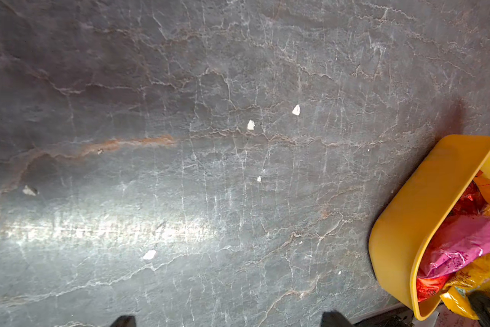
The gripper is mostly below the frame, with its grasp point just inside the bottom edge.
the shallow mustard-yellow plastic storage box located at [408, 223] lateral side vs the fingertips: Right.
axial distance tip to the pink bag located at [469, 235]: 6.6 inches.
end effector to the shallow mustard-yellow plastic storage box axial: 7.3 inches.
